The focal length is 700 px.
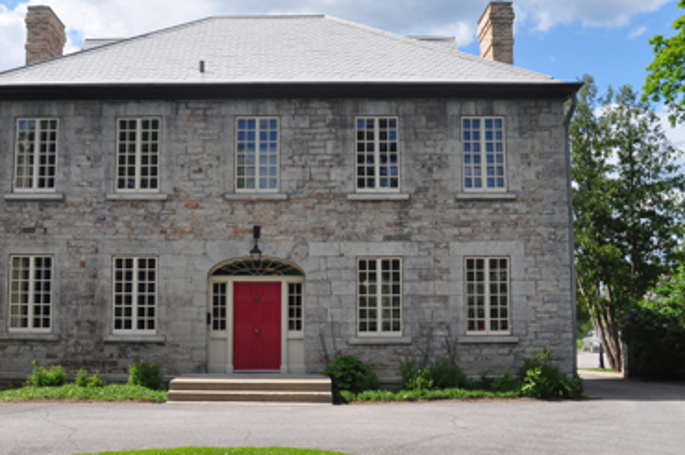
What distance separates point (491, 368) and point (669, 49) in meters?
9.82

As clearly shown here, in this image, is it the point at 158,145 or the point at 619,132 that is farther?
the point at 619,132

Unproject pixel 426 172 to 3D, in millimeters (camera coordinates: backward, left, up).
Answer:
(-17299, -2038, 1352)

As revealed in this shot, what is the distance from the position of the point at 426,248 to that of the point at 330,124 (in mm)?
3835

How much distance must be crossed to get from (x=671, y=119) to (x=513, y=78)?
5585 mm

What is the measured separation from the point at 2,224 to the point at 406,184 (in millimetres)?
9987

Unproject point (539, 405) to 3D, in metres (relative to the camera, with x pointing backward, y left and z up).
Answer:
(-15.01, -4.03, -3.68)

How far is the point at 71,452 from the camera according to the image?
8999mm

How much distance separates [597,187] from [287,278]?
15.3 m

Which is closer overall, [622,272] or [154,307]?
[154,307]

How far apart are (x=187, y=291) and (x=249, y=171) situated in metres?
3.31

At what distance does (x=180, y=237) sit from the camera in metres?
16.6

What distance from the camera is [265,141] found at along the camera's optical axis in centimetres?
1718

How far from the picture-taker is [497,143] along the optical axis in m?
17.7

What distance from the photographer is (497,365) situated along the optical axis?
17.0 metres

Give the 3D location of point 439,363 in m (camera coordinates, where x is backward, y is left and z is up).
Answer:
(-16.61, -2.22, -3.15)

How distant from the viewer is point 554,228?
56.8 ft

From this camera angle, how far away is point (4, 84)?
1637 cm

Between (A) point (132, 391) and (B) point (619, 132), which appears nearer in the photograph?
(A) point (132, 391)

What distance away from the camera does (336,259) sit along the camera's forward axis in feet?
55.4

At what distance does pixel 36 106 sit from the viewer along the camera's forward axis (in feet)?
55.2
